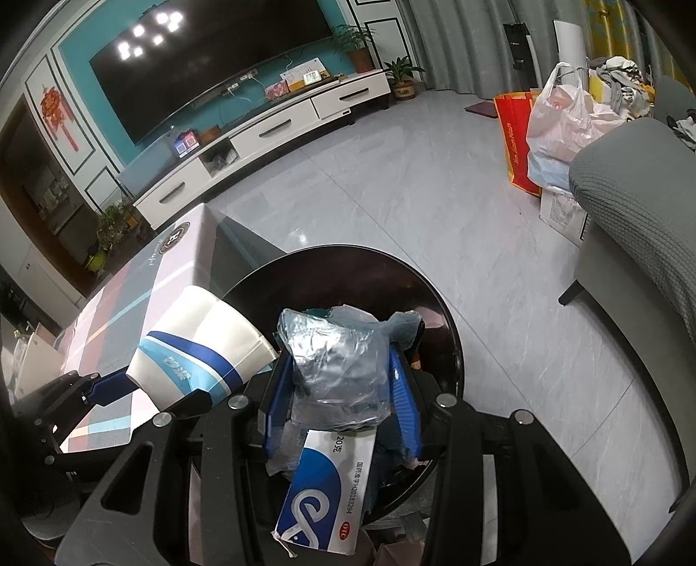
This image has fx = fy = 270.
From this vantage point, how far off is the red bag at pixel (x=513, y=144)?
67.4 centimeters

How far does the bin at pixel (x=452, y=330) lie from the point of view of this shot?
14.7 centimeters

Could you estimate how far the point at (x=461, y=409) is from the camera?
6.7 centimeters

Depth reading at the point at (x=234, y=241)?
52.8 centimeters

